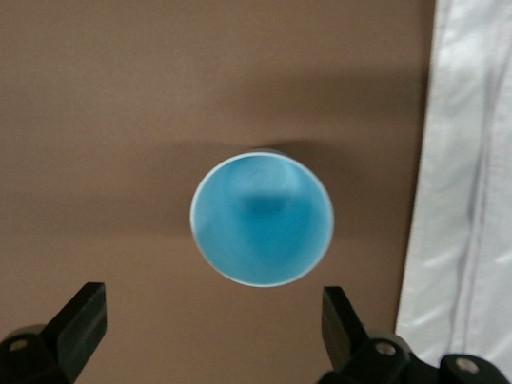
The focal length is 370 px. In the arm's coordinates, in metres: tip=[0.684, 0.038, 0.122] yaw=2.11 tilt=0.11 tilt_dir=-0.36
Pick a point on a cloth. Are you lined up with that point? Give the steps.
Cloth: at (470, 287)
Where the gripper would land: (230, 247)
Gap right in the picture ~ 0.176 m
Gap up in the picture ~ -0.053 m
Picture right, in the arm's axes = (cos(yaw), sin(yaw)) = (cos(2.11), sin(2.11)) = (-0.513, 0.858)
Picture up, in the arm's axes = (-sin(yaw), cos(yaw)) = (-0.858, -0.513)
Move = gap right * picture right + gap up * picture up = 0.176 * (-0.513, 0.858) + (-0.053) * (-0.858, -0.513) = (-0.045, 0.178) m
Goal = tip + move = (0.684, 0.038) + (-0.045, 0.178) = (0.639, 0.216) m
Distance to move = sqrt((-0.045)**2 + 0.178**2) = 0.184 m
Lined up (within 0.02 m)? 0.184 >= 0.02, so no
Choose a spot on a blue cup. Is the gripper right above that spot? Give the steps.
Blue cup: at (261, 209)
Where the gripper would land: (230, 247)
Gap right in the picture ~ 0.018 m
Gap up in the picture ~ 0.008 m
Picture right, in the arm's axes = (cos(yaw), sin(yaw)) = (cos(2.11), sin(2.11)) = (-0.513, 0.858)
Picture up, in the arm's axes = (-sin(yaw), cos(yaw)) = (-0.858, -0.513)
Move = gap right * picture right + gap up * picture up = 0.018 * (-0.513, 0.858) + 0.008 * (-0.858, -0.513) = (-0.016, 0.011) m
Goal = tip + move = (0.684, 0.038) + (-0.016, 0.011) = (0.668, 0.049) m
Distance to move = sqrt((-0.016)**2 + 0.011**2) = 0.019 m
Lined up (within 0.02 m)? 0.019 < 0.02, so yes
